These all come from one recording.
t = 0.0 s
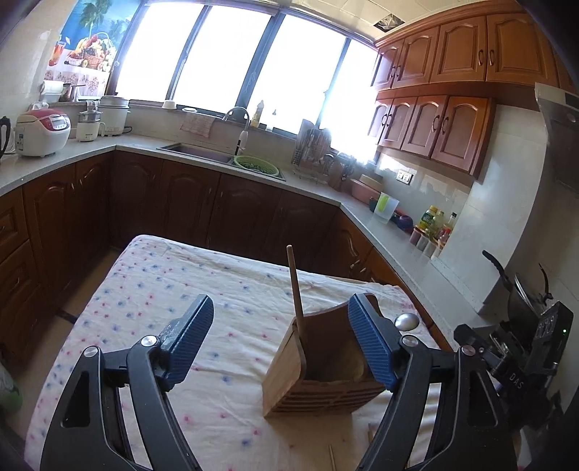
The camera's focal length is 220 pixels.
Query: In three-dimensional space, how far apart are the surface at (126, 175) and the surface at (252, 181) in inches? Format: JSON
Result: {"result_in": 30.9}
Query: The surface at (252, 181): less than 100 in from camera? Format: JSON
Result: {"result": true}
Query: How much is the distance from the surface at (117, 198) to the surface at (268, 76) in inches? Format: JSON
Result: {"result_in": 59.2}
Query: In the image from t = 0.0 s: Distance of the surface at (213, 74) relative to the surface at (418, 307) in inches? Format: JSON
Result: {"result_in": 82.1}
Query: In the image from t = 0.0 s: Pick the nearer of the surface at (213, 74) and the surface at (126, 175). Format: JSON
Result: {"result": "surface at (126, 175)"}
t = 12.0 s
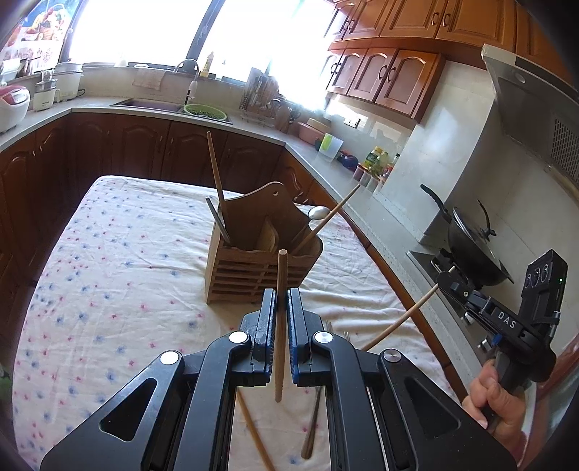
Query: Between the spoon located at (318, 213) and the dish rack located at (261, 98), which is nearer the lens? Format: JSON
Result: {"result": "spoon"}
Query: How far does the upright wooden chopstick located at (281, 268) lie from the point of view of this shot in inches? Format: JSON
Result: {"result_in": 5.2}
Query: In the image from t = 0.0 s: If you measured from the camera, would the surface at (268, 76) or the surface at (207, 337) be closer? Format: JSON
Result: {"result": "surface at (207, 337)"}
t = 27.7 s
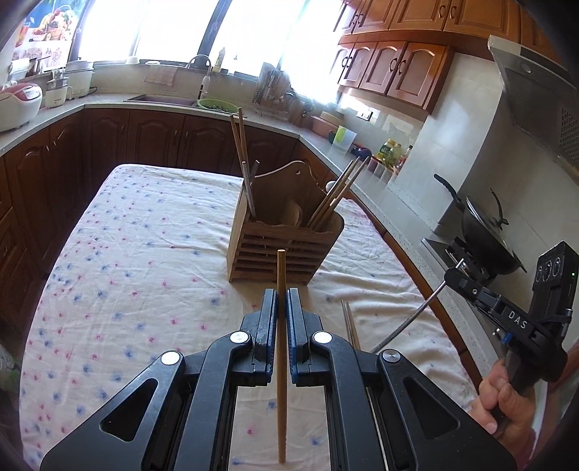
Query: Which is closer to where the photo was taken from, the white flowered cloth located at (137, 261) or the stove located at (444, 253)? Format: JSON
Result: {"result": "white flowered cloth"}
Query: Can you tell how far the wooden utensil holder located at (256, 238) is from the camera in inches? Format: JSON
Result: {"result_in": 11.6}
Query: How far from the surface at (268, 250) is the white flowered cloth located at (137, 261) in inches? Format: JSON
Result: {"result_in": 8.1}
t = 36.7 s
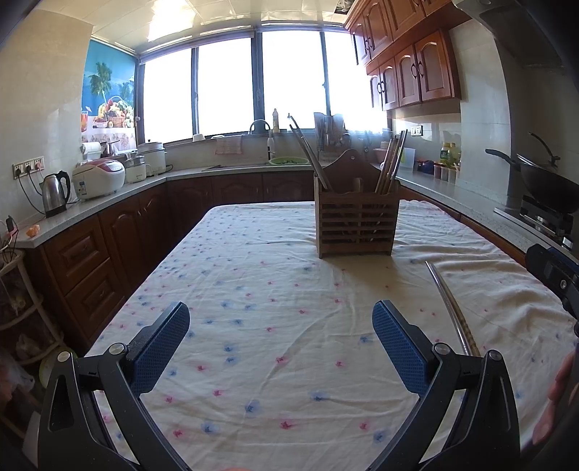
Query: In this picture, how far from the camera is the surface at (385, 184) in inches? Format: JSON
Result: {"result_in": 14.4}
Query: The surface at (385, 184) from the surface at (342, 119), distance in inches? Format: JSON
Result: {"result_in": 63.1}
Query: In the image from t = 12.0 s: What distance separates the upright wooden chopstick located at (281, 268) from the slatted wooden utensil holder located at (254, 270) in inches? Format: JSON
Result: {"result_in": 6.9}
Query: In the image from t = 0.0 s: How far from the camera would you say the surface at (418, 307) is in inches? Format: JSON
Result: {"result_in": 22.7}
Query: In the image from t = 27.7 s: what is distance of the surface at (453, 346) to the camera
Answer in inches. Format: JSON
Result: {"result_in": 14.5}
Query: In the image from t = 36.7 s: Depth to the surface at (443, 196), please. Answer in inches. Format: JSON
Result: {"result_in": 24.3}
